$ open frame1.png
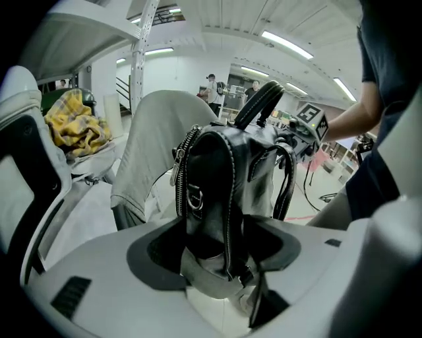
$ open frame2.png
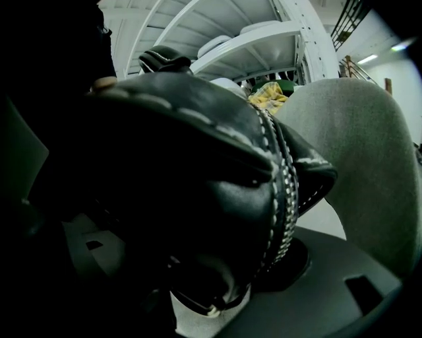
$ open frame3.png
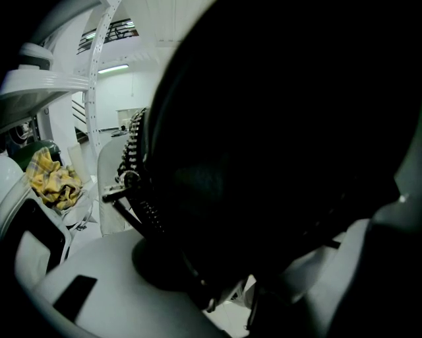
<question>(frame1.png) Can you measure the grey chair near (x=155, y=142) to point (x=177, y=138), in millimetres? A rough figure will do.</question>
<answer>89 mm.</answer>
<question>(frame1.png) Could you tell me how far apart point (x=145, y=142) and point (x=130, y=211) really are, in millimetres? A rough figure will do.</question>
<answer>179 mm.</answer>
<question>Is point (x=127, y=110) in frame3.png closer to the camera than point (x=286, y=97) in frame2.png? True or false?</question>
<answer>False.</answer>
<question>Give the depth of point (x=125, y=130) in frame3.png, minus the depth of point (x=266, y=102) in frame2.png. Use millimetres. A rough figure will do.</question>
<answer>2126 mm.</answer>
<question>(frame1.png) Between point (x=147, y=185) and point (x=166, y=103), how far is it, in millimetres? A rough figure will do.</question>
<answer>263 mm.</answer>
